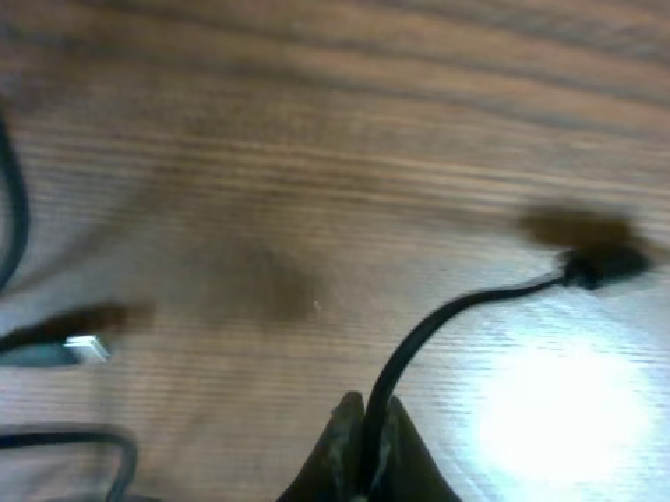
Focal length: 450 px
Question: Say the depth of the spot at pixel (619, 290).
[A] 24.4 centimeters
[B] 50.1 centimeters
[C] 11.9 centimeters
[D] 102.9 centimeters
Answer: [C] 11.9 centimeters

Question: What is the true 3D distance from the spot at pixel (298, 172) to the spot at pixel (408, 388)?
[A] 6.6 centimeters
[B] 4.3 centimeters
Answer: [A] 6.6 centimeters

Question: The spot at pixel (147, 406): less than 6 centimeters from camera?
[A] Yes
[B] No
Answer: [B] No

